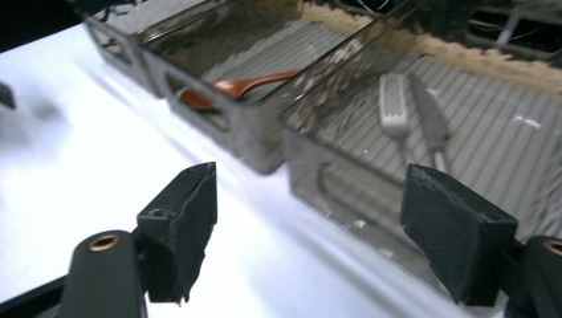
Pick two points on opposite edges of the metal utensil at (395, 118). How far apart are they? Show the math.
Actual size ≈ 2.4 cm
Endpoints: (381, 120), (408, 117)
Size in pixels = √((408 - 381)² + (120 - 117)²) = 27 px
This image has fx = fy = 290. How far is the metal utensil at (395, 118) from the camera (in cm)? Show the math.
Depth = focal length · actual size / size in pixels = 290 · 2.4 / 27 = 25.8 cm
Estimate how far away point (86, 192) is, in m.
0.249
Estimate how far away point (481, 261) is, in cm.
6.6
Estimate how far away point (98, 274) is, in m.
0.053
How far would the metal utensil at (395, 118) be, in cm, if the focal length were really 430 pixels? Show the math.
Depth = focal length · actual size / size in pixels = 430 · 2.4 / 27 = 38.2 cm
